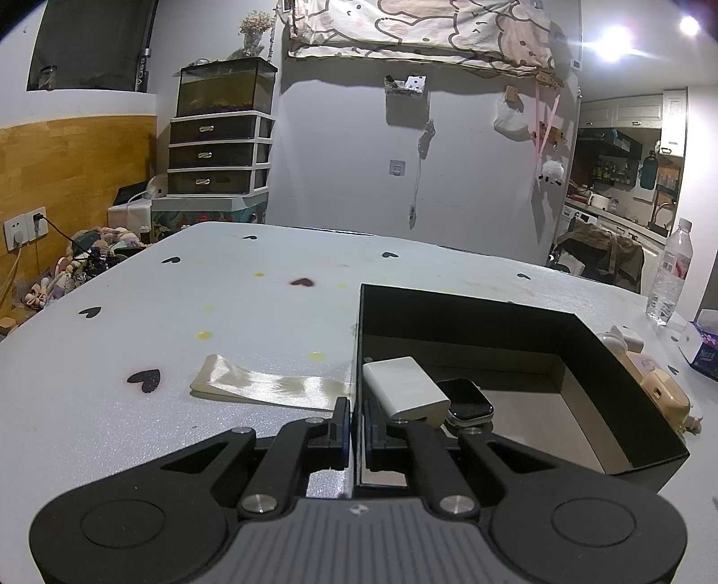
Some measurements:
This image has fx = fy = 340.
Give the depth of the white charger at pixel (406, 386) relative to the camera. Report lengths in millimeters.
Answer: 209 millimeters
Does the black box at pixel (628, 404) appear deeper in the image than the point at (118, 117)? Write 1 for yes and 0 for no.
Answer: 0
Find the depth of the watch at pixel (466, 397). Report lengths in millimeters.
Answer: 228 millimeters
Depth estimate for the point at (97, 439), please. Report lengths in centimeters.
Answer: 15.7 centimeters
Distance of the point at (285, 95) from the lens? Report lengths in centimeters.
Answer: 96.5 centimeters
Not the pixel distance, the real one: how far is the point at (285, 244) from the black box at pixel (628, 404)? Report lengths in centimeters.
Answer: 51.7 centimeters
